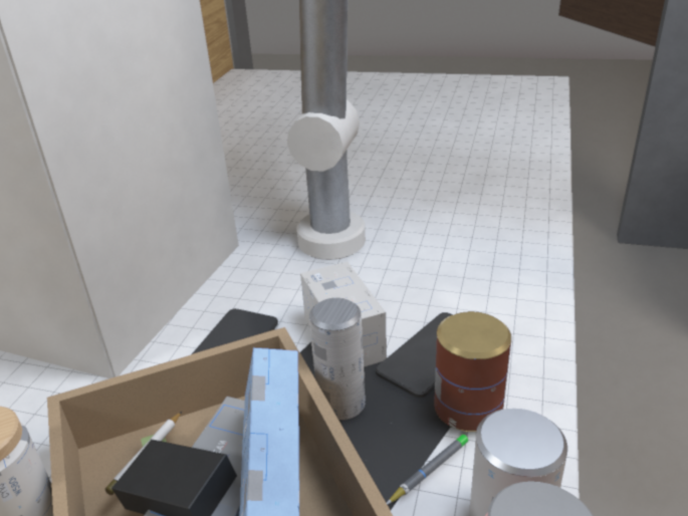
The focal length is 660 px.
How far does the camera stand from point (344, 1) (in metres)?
0.83

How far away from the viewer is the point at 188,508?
1.717 feet

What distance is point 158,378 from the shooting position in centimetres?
69.8

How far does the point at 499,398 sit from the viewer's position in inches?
26.93

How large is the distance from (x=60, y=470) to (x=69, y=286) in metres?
0.22

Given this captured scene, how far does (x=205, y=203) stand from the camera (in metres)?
0.94

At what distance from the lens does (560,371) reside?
77.5 cm

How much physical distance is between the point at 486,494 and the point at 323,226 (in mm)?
523

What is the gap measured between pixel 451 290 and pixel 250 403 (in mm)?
445

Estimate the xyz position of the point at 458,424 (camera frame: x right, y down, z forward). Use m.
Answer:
(0.120, 0.175, 0.696)

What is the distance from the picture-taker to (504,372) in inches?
26.38

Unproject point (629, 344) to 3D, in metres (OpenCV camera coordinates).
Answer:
(0.894, 0.273, 2.100)

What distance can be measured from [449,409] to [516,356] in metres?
0.15

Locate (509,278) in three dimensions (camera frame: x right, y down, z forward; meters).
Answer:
(0.233, 0.029, 0.939)

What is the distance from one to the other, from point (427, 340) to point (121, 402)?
366 millimetres

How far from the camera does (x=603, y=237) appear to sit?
104.00 inches

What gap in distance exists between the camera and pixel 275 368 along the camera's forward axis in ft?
1.85

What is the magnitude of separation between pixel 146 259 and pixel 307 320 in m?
0.22
